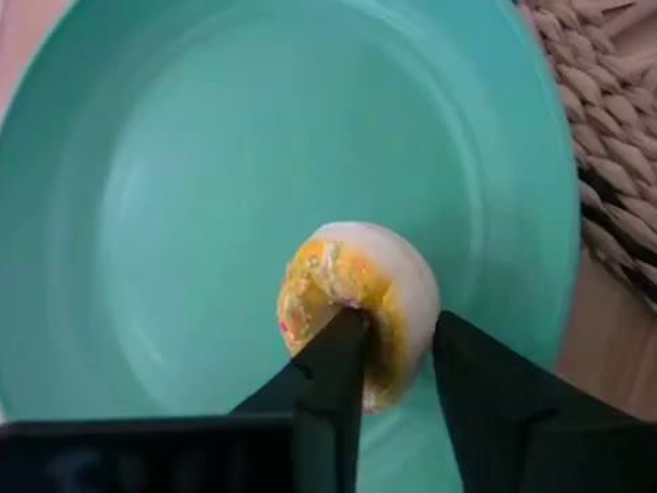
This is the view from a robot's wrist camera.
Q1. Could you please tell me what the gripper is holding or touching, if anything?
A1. A small donut-shaped object

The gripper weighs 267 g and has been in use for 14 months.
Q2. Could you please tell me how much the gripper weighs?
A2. The gripper weighs 267 g.

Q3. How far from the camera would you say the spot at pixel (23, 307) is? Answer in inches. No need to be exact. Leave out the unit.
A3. 7

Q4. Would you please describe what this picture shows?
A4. A black gripper is at a small white and yellow-orange donut-shaped object over a teal plate, with a beige woven item at the upper right.

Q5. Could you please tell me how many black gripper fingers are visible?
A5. Two black gripper fingers are visible.

